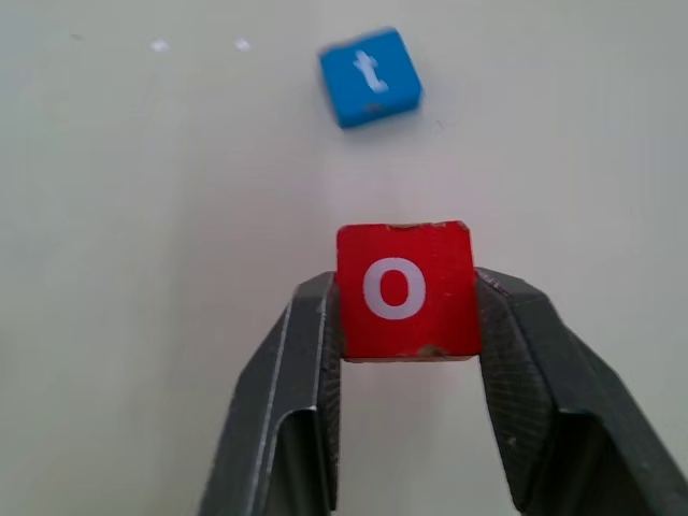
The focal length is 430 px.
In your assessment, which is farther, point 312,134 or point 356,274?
point 312,134

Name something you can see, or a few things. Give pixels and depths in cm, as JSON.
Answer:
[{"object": "red tile", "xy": [405, 288], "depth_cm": 9.5}, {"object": "blue tile", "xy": [370, 75], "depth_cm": 15.4}]

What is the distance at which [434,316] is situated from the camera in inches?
3.62

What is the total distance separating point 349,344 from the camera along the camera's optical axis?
3.63 inches

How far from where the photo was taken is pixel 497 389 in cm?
7.6

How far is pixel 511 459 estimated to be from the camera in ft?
0.23

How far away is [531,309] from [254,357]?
0.05 meters

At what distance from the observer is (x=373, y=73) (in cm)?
15.5

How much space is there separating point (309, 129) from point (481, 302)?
96 mm

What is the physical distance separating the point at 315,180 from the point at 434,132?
46 mm

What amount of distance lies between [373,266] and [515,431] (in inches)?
1.75

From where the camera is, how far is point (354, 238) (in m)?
0.10

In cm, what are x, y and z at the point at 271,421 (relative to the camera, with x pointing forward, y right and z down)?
(5.8, -0.9, 2.3)

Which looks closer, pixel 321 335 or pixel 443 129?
pixel 321 335

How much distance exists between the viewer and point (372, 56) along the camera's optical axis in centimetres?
15.7

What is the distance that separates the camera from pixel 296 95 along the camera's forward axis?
0.16m

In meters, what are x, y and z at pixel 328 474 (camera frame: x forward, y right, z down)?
(0.065, -0.002, 0.034)
